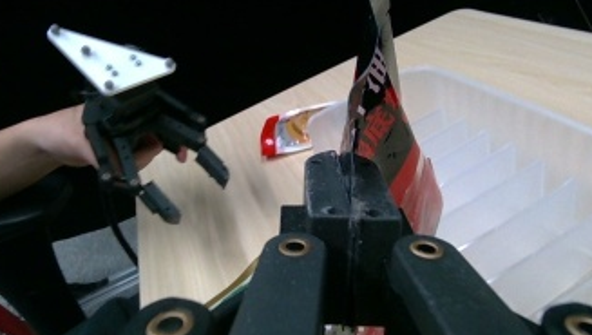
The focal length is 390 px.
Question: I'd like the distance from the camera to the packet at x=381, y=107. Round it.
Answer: 11 centimetres

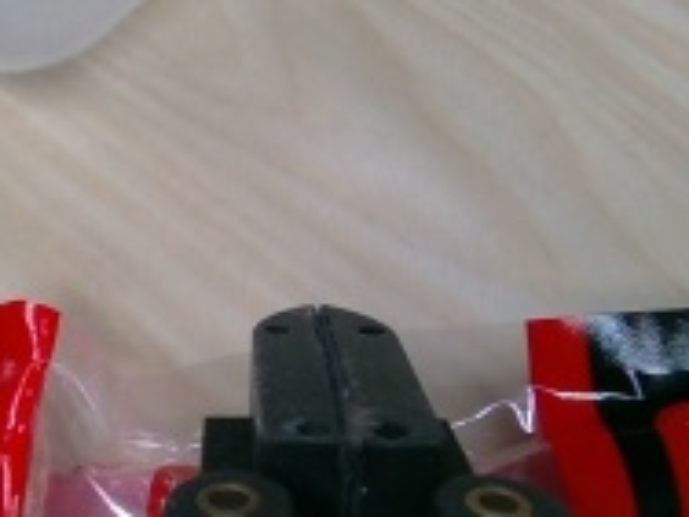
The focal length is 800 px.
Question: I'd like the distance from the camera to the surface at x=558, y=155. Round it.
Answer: 15 centimetres

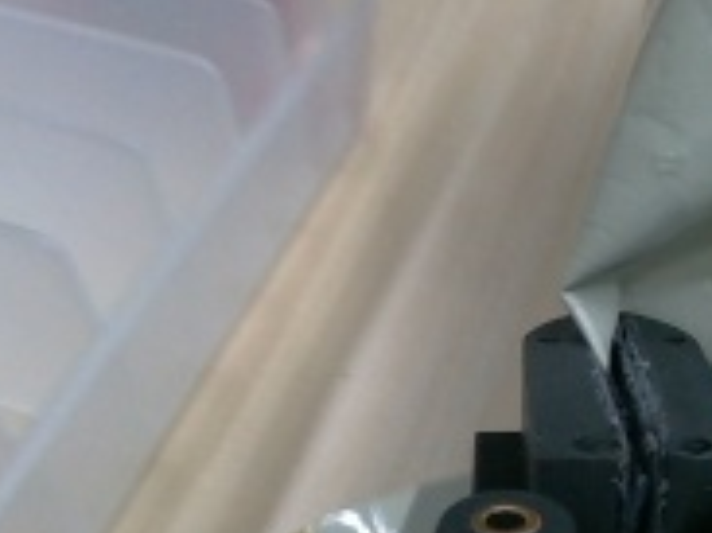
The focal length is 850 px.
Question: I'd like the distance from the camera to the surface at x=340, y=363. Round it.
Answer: 21 centimetres

